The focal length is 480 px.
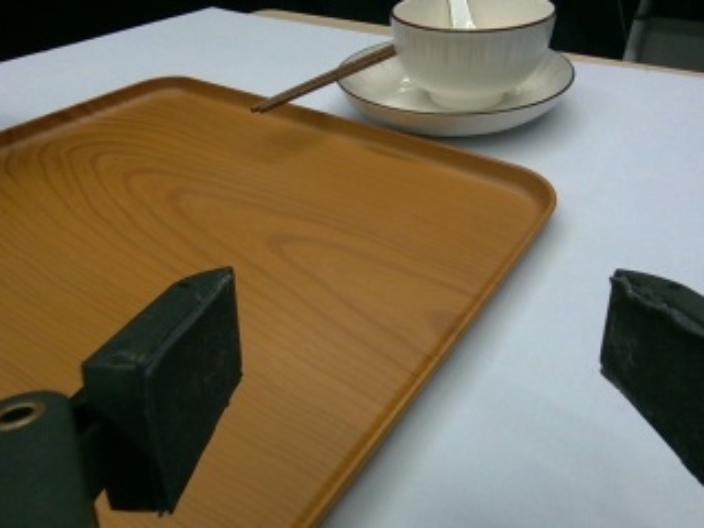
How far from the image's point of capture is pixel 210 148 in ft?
1.14

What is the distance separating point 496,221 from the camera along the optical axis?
0.26m

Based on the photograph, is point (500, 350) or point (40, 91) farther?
point (40, 91)

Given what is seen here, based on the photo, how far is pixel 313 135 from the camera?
1.159ft

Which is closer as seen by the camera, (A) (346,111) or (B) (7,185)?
(B) (7,185)

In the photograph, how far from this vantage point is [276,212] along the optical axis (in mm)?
278

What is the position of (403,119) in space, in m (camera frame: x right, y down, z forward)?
(0.035, -0.097, 0.320)

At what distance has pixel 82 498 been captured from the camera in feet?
0.15

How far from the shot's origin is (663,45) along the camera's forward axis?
1071mm

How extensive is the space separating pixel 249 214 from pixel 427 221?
0.10 metres

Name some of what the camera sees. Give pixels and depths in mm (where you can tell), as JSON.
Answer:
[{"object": "white bowl", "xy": [471, 40], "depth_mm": 295}, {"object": "white saucer", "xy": [529, 93]}, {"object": "empty wooden tray", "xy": [188, 240], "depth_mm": 263}]

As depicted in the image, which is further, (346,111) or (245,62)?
(245,62)

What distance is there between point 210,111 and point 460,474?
35.0cm

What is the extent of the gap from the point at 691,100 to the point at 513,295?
0.960ft

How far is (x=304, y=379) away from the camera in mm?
188

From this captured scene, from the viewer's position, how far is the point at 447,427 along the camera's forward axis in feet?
0.55

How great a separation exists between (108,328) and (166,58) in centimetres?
42.6

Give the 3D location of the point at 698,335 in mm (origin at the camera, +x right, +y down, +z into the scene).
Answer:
(53, 11, 70)
